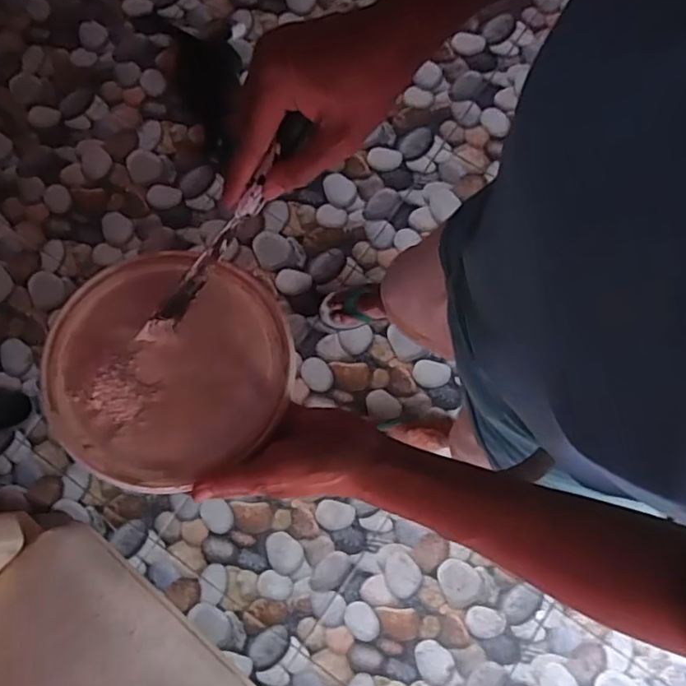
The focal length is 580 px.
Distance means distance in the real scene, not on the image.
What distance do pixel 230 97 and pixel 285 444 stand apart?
1.393 m

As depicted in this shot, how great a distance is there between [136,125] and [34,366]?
0.688 m

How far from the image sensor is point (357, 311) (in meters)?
1.334

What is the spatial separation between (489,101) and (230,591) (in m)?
1.363

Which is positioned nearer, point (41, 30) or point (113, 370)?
point (113, 370)

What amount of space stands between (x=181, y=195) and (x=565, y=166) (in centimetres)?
139.0

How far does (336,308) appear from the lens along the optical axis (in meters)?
1.353

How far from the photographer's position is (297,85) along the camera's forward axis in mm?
323

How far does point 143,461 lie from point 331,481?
135mm

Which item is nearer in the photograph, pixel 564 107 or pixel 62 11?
pixel 564 107

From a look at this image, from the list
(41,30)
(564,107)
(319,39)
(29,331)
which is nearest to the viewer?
(564,107)

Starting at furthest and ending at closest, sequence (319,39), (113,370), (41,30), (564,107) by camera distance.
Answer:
(41,30), (113,370), (319,39), (564,107)

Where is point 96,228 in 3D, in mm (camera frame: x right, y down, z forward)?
(-621, -285, 1450)

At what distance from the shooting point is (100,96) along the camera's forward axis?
5.193 ft

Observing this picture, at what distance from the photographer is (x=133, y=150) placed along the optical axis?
60.53 inches

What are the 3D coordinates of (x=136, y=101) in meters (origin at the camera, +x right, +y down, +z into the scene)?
(-0.554, -0.640, 1.578)

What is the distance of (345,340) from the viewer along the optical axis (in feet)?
4.659

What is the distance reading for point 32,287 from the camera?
138.3 cm

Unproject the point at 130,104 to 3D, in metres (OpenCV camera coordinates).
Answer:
(-0.572, -0.632, 1.577)

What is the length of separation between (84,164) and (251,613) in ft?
3.925

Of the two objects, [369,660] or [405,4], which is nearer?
[405,4]

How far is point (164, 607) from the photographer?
2.999 feet

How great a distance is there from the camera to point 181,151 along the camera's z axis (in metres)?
1.540
